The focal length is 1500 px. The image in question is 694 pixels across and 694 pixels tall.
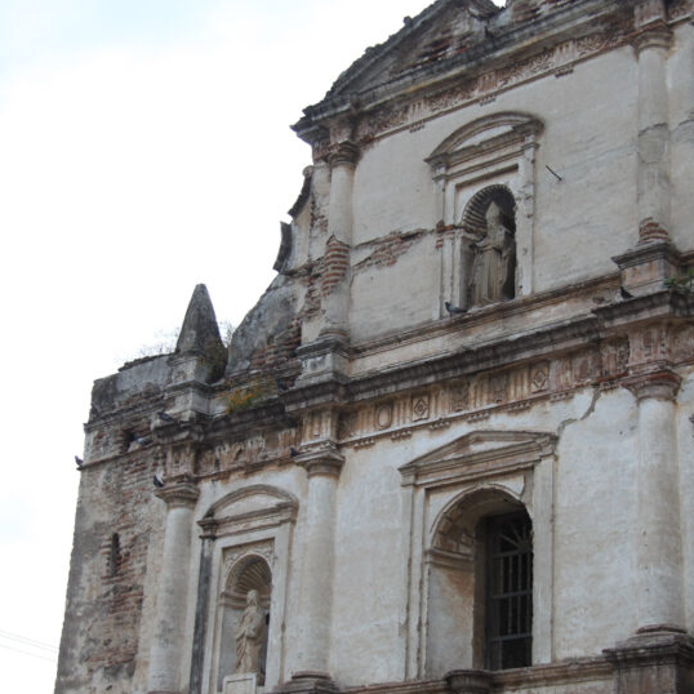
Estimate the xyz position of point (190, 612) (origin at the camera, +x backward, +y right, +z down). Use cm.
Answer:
(-1630, -170, 288)

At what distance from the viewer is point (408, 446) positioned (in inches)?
583

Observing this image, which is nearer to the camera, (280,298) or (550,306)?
(550,306)

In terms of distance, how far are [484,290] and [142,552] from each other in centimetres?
535

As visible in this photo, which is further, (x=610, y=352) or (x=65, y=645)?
(x=65, y=645)

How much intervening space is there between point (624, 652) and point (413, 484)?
325 centimetres

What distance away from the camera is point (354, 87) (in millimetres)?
17320

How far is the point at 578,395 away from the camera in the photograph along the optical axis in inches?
535

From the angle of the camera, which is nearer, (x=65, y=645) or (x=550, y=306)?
(x=550, y=306)

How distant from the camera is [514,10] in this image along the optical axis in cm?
1590

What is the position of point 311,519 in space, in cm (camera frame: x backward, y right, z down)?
(-1520, -36, 174)

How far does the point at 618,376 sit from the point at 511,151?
10.3 ft

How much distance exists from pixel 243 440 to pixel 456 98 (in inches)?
173

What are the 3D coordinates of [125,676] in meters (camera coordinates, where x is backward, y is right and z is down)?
(-16.98, -2.50, 3.72)

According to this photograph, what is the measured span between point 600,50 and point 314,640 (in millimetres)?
6480

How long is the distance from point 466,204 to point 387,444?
266cm

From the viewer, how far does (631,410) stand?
1314 centimetres

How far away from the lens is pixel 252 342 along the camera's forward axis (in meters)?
17.7

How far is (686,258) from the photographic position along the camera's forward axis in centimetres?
1338

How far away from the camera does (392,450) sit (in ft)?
49.1

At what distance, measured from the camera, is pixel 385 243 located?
53.1 feet
